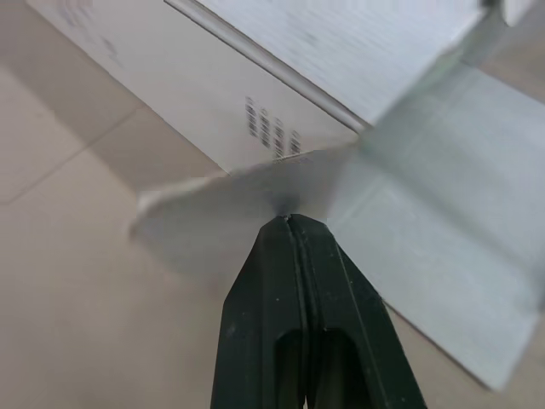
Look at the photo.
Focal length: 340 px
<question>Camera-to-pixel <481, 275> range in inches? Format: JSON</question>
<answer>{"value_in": 6.0}</answer>
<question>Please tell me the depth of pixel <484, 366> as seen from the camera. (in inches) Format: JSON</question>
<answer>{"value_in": 5.3}</answer>
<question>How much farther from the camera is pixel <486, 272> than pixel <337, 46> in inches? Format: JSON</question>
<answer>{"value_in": 2.4}</answer>
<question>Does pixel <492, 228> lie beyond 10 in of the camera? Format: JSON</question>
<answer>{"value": false}</answer>
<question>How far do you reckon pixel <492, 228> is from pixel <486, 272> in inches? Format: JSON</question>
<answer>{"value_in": 0.9}</answer>
